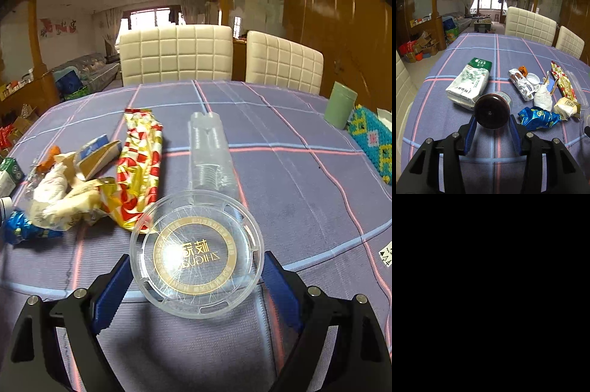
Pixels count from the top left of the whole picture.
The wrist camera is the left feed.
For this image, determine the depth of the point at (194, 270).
About 10.8 cm.
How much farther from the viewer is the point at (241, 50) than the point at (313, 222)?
Approximately 36.5 cm.
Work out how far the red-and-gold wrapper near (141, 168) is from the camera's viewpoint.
Somewhere near 20.2 cm.
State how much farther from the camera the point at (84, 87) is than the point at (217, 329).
180.1 cm, approximately.
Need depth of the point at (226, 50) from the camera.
About 50.5 cm from the camera.
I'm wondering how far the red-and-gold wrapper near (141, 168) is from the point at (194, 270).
Just about 13.6 cm.
